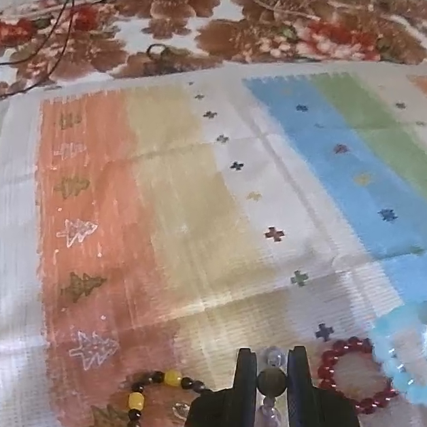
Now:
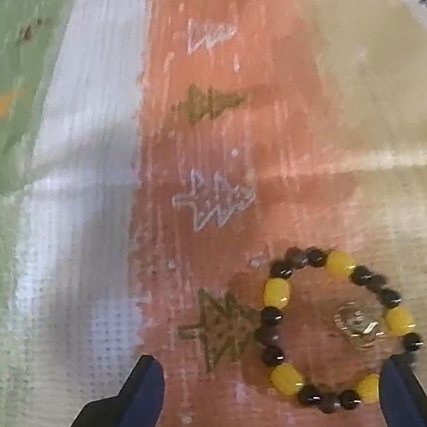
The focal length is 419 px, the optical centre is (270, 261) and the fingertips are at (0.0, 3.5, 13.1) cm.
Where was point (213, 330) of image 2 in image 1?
out of view
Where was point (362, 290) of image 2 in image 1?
[190, 392]
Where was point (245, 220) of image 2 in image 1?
[113, 360]
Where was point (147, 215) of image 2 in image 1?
[55, 364]
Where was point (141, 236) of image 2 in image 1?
[54, 377]
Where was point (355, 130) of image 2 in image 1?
[178, 289]
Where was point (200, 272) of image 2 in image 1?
[91, 395]
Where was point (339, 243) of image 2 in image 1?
[172, 365]
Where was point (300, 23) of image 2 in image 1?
[142, 210]
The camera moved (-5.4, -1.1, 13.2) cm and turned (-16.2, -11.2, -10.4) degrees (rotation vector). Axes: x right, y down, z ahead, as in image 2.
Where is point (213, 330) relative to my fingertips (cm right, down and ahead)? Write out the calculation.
Same point in image 1: out of view, so can't triangulate
Depth ≈ 18.8 cm
Right of the camera = (x - centre x) × depth / focal length = (213 - 270) × 18.8 / 419 = -2.6 cm
Down from the camera = (y - centre y) × depth / focal length = (330 - 261) × 18.8 / 419 = 3.1 cm
From the fingertips = (right, down, depth) - fingertips = (-2.6, 3.1, 18.8) - (0.0, 3.5, 13.1) = (-2.6, -0.4, 5.7) cm
Between the fingers? no
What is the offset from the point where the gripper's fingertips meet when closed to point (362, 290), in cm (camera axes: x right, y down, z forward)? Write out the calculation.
Same point in image 1: (190, 392)
Lens distortion: too large to triangulate
Depth ≈ 20.0 cm
Right of the camera = (x - centre x) × depth / focal length = (362 - 270) × 20.0 / 419 = 4.4 cm
Down from the camera = (y - centre y) × depth / focal length = (290 - 261) × 20.0 / 419 = 1.4 cm
From the fingertips = (right, down, depth) - fingertips = (4.4, 1.4, 20.0) - (0.0, 3.5, 13.1) = (4.4, -2.1, 6.9) cm
Between the fingers? no
